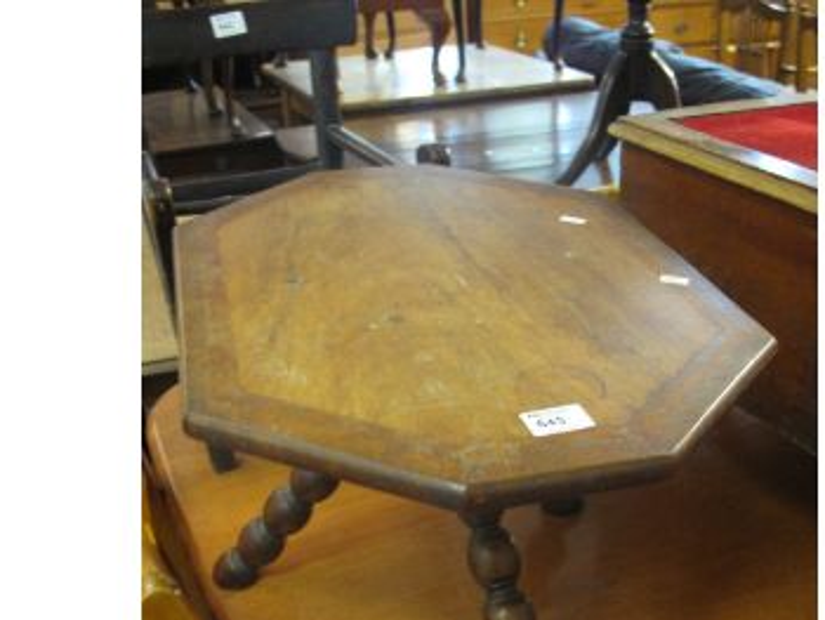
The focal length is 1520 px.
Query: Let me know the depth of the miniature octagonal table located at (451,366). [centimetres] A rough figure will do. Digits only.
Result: 137
